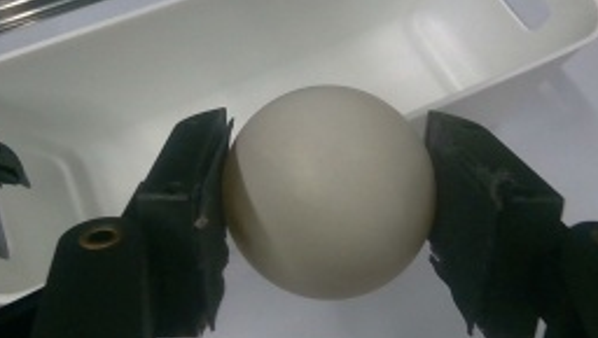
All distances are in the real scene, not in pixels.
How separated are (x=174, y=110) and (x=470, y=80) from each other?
0.179 metres

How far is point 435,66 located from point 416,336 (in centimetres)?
15.9

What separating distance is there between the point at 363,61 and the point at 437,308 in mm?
149

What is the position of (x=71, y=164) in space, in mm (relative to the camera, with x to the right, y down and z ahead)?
(-125, -3, 275)

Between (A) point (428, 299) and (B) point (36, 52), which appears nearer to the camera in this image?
(B) point (36, 52)

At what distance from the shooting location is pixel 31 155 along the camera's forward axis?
251 millimetres

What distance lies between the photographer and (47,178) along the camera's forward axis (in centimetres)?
26.0

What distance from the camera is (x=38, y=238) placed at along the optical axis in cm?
22.9

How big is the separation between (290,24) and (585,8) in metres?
0.140

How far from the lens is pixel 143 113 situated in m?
0.277

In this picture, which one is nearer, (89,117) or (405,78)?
(89,117)

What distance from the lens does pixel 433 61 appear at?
1.041 ft

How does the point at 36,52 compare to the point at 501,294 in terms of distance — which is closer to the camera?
the point at 501,294

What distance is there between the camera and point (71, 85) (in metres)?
0.228

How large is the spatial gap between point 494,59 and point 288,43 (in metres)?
0.119

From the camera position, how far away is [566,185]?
0.294m

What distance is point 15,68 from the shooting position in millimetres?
203

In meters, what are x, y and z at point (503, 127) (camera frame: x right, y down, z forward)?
(0.120, -0.025, 0.304)

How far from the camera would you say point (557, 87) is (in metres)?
0.317

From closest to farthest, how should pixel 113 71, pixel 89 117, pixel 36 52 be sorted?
pixel 36 52, pixel 113 71, pixel 89 117

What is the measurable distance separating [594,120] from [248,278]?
0.225 metres

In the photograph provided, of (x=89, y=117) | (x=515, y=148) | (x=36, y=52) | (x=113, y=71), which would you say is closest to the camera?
(x=36, y=52)

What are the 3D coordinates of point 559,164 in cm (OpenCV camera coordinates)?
(14.9, -0.3, 29.9)
